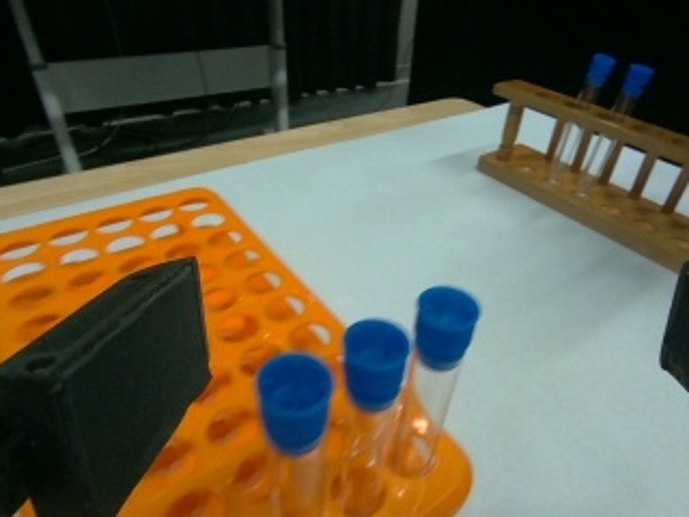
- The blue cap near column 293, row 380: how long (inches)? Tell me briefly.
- About 0.8 inches.
